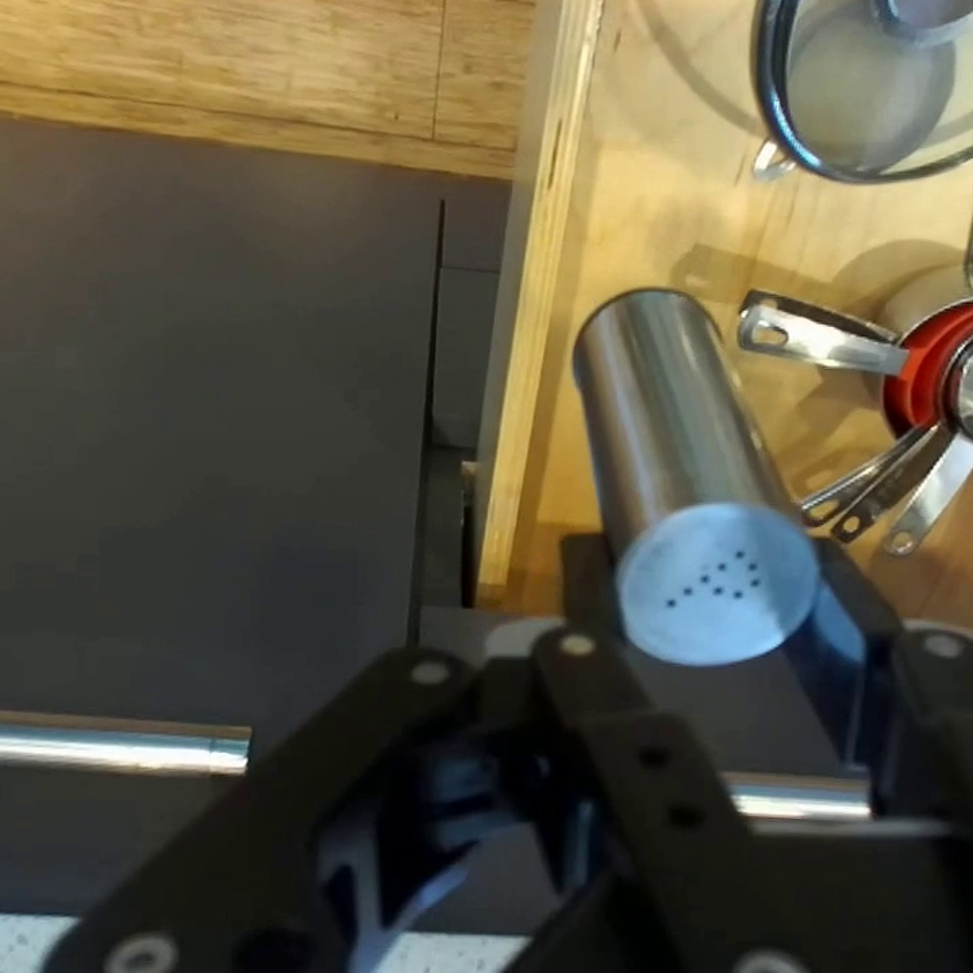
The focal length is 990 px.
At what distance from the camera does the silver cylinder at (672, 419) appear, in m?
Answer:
Its depth is about 0.171 m.
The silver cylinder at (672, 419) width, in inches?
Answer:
I'd estimate 1.1 in.
